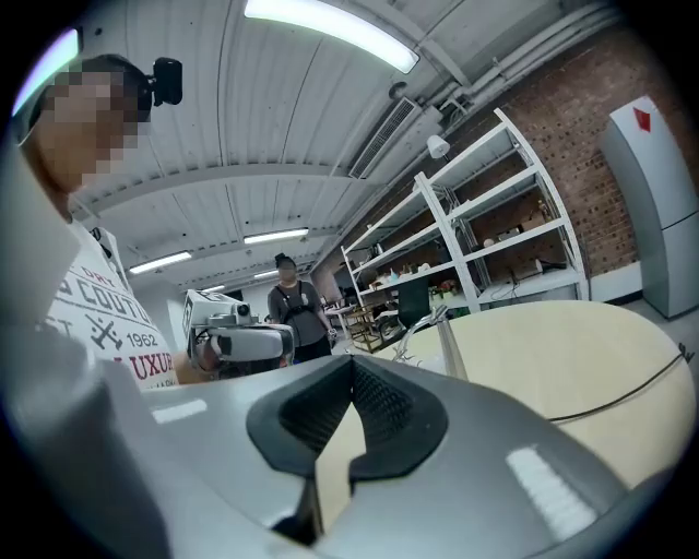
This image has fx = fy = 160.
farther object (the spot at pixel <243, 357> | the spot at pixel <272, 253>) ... the spot at pixel <272, 253>
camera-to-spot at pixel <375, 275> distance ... 3.33 m
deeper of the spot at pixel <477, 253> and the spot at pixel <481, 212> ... the spot at pixel <481, 212>
